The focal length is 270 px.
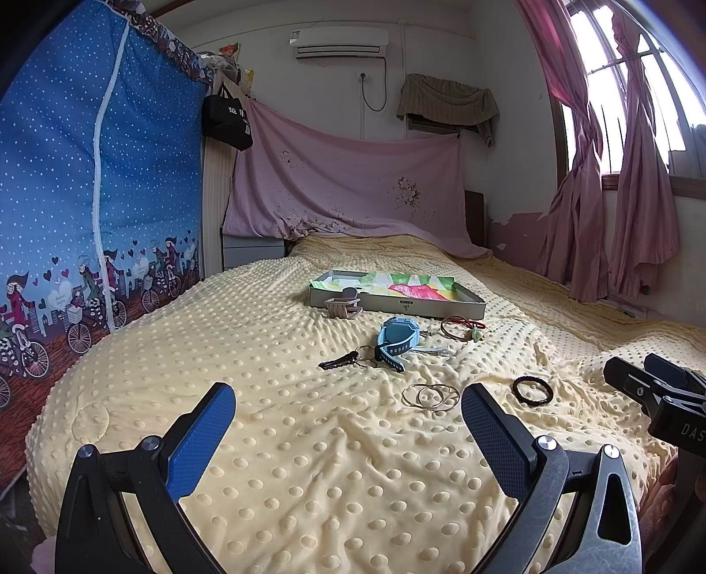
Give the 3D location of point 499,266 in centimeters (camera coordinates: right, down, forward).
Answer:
(92.9, -25.5, 148.0)

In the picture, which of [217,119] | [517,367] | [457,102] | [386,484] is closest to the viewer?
[386,484]

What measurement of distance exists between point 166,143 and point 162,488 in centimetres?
126.6

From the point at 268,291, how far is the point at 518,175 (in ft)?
5.871

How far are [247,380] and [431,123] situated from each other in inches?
89.26

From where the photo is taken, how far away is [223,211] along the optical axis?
155.9 centimetres

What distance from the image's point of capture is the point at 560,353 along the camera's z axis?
1.233 feet

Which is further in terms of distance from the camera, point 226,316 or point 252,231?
point 252,231

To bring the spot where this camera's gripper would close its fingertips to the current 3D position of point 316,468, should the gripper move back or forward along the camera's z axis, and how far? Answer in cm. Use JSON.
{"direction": "forward", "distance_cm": 5.6}

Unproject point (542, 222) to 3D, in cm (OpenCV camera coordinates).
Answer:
(112.0, -49.5, 122.3)

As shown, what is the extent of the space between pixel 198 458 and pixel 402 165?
2.145 m

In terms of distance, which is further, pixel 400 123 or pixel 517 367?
pixel 400 123

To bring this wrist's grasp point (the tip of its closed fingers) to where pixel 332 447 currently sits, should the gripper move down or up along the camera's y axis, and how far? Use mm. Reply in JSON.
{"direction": "down", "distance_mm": 82}

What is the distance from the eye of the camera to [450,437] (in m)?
0.203

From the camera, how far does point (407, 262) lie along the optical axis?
45.18 inches

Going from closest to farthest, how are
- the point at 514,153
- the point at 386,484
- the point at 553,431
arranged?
the point at 386,484
the point at 553,431
the point at 514,153

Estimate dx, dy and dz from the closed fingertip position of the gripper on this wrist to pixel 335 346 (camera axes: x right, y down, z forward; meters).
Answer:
(-0.019, 0.019, 0.245)

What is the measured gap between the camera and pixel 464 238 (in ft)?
6.145

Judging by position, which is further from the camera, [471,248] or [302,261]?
[471,248]

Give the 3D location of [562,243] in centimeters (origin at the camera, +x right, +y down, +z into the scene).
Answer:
(101.0, -30.4, 96.4)

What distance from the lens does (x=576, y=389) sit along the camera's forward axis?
0.261 metres

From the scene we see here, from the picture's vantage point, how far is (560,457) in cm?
5.2

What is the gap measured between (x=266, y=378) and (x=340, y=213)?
1576mm

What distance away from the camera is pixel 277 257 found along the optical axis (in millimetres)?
1623

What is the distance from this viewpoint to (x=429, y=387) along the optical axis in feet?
0.928

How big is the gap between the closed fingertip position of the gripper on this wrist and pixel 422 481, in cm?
11.5

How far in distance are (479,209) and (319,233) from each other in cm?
129.1
